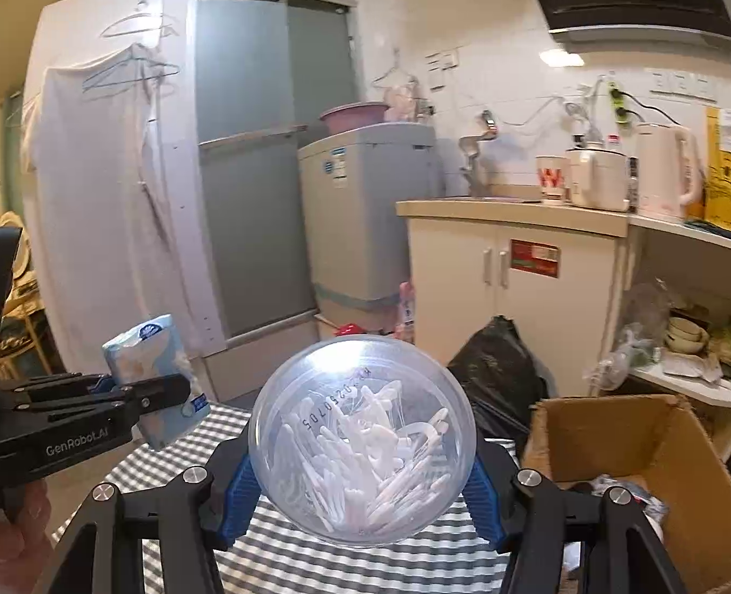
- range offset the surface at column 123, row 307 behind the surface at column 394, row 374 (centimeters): 93
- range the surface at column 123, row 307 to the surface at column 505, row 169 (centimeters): 156
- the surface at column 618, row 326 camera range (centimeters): 65
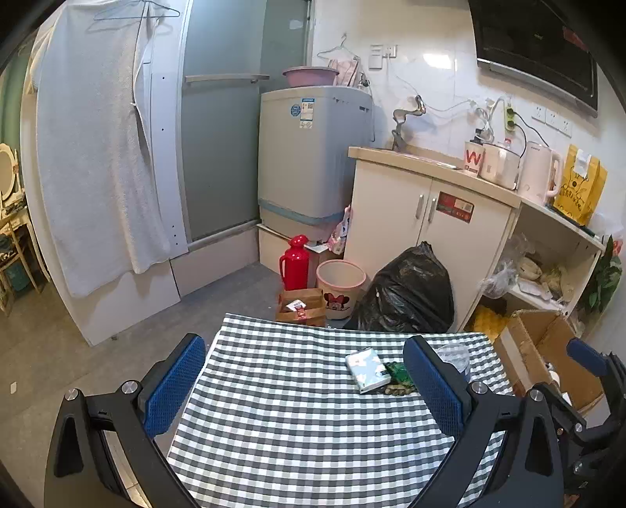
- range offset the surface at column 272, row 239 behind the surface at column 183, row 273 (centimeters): 20
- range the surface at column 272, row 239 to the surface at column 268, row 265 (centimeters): 20
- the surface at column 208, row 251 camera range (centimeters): 128
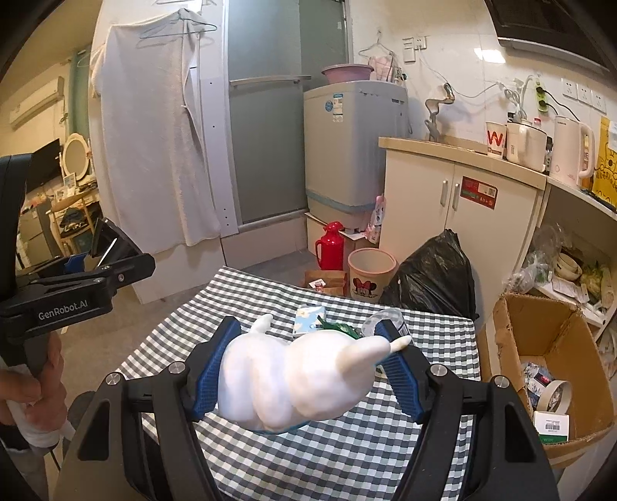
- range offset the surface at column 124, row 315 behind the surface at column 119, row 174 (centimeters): 30
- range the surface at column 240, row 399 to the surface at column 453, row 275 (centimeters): 84
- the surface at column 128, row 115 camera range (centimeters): 72
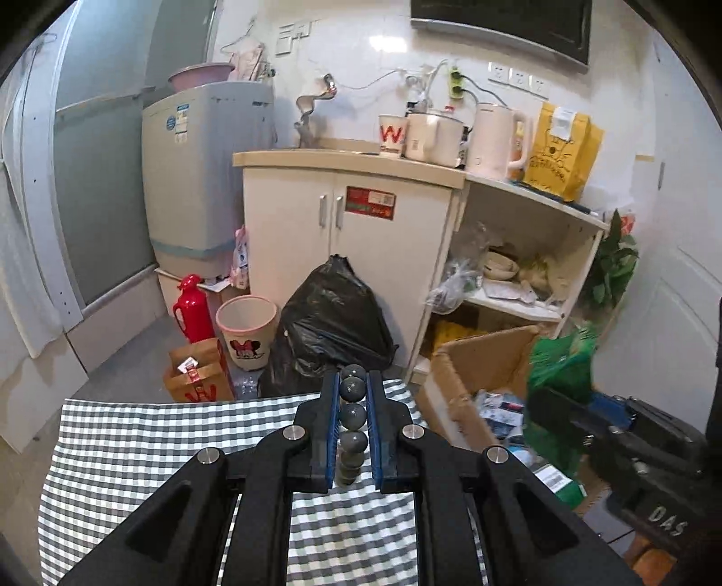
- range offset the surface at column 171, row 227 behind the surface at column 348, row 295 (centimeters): 14
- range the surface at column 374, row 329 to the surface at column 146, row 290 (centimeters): 114
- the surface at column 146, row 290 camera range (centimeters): 112
